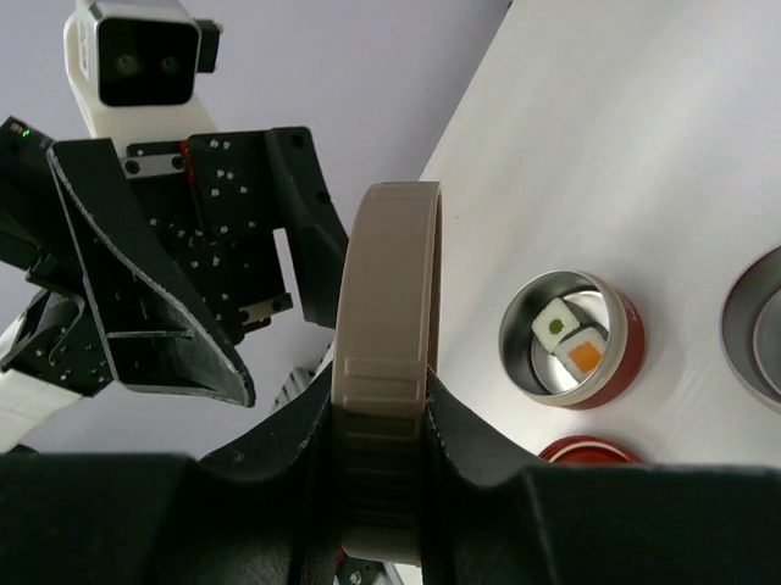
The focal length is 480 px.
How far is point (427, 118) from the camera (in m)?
0.769
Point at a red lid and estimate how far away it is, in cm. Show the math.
Position in the image: (581, 450)
Endpoints: (544, 449), (627, 449)
Apparent span = 627 − 544 = 83 px
Actual span ≈ 6.9 cm
Distance from the camera = focal length × actual span ÷ apparent span = 480 × 6.9 ÷ 83 = 39.9 cm
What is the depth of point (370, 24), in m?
0.673
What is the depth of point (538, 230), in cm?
51.1
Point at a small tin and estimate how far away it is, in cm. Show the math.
Position in the image: (538, 372)
Endpoints: (511, 302), (631, 382)
Apparent span = √((631 − 511)² + (382 − 302)²) = 144 px
Actual span ≈ 12.0 cm
Distance from the camera = focal length × actual span ÷ apparent span = 480 × 12.0 ÷ 144 = 40.0 cm
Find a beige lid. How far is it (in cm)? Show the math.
Position in the image: (388, 299)
Endpoints: (371, 558), (396, 182)
Apparent span = √((396 − 371)² + (558 − 182)²) = 377 px
Actual span ≈ 9.1 cm
Distance from the camera = focal length × actual span ÷ apparent span = 480 × 9.1 ÷ 377 = 11.6 cm
